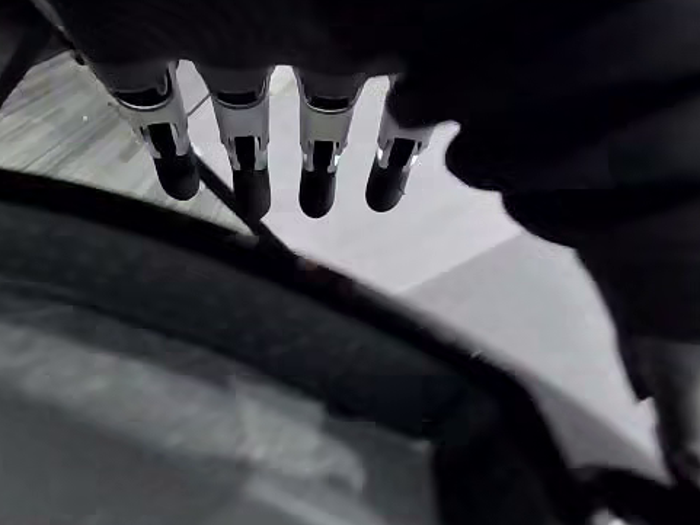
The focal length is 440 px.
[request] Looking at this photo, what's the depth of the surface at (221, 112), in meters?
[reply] Looks like 0.13 meters.
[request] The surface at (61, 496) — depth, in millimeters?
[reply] 71 millimeters.
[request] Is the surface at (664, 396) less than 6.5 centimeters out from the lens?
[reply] nope
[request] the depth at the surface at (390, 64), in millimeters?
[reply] Around 73 millimeters.
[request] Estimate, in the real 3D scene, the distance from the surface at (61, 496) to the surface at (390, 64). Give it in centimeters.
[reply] I get 9 centimeters.
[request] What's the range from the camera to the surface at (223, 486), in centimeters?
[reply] 8 centimeters, roughly.
